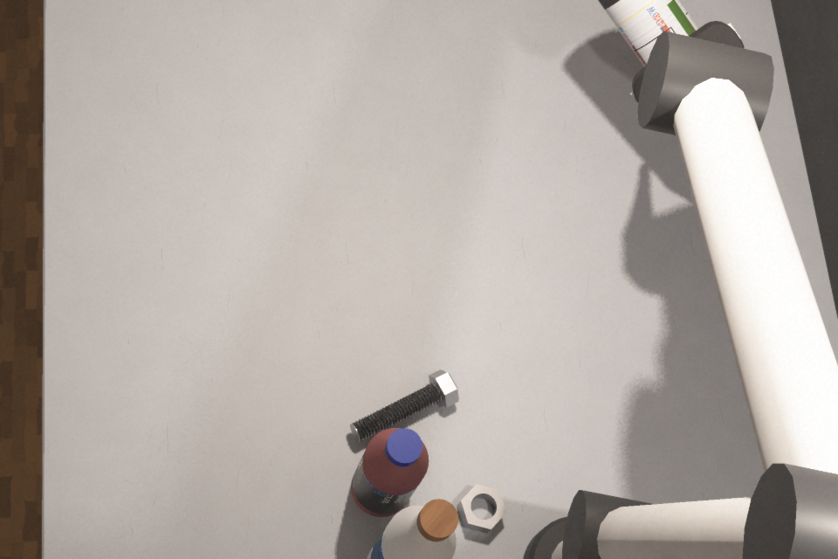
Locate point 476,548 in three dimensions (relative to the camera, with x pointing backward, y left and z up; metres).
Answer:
(-1.290, -0.054, -0.251)

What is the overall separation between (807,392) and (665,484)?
23.51 inches

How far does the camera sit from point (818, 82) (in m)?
1.46

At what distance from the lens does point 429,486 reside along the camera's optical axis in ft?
4.28

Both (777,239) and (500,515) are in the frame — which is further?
(500,515)

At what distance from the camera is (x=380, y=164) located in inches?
55.85

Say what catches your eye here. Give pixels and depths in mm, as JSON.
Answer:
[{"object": "nut", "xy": [491, 499], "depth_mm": 1294}, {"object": "bolt", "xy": [408, 405], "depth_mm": 1306}]

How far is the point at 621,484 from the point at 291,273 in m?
0.38

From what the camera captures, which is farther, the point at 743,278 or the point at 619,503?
the point at 619,503

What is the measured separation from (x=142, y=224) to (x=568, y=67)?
0.49 m

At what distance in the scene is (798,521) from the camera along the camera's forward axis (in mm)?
683

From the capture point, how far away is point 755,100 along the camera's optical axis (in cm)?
98.0

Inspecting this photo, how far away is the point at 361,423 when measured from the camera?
4.239 ft

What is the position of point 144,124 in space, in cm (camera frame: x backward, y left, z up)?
(-139.4, 27.8, 15.7)

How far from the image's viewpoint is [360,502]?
126.9 centimetres

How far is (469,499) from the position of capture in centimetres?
128.4

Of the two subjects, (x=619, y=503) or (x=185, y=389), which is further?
(x=185, y=389)

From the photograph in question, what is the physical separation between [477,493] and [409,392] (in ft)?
0.40
